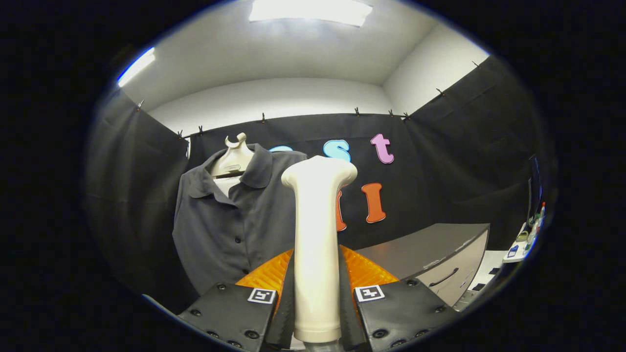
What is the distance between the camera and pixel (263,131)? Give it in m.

1.15 m

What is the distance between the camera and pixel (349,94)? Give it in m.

2.05 m

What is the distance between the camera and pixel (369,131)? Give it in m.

1.31 m

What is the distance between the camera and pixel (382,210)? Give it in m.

1.13 m

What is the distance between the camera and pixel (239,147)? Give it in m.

0.44 m

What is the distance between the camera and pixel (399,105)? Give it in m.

2.01 m

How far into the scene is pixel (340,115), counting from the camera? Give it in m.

1.35 m

